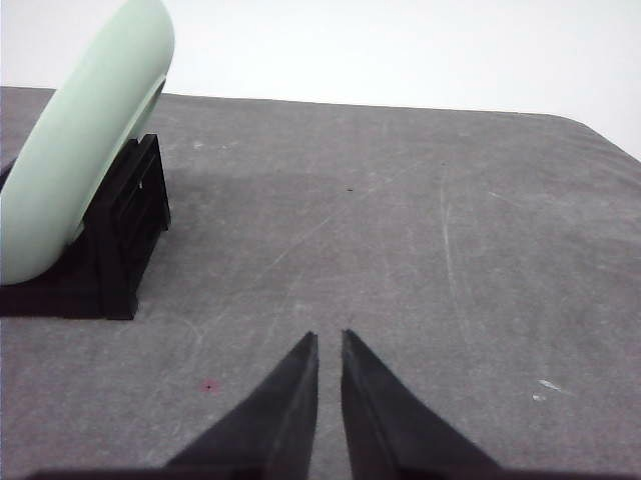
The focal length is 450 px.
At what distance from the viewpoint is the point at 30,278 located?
0.805 feet

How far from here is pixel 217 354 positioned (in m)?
0.267

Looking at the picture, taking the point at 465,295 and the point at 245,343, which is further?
the point at 465,295

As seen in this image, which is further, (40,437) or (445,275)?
(445,275)

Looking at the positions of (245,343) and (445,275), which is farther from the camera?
(445,275)

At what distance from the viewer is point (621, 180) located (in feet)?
1.674

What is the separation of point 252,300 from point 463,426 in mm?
152

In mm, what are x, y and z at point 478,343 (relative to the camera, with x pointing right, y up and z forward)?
(94, -66, 286)

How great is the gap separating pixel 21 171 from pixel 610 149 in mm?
642

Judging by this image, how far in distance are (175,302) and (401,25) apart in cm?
51.5

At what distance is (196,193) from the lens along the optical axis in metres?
0.428

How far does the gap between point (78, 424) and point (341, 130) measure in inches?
18.06

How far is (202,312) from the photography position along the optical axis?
295 mm

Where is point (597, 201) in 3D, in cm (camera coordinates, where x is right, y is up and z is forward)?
(27.2, 3.8, 46.2)

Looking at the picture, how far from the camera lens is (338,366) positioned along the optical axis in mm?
263

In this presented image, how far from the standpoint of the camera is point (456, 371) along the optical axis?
0.266 m

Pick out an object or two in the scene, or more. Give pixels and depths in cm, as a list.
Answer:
- pale green plate [81,150]: 20.7 cm

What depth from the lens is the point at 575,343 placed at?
0.291 m
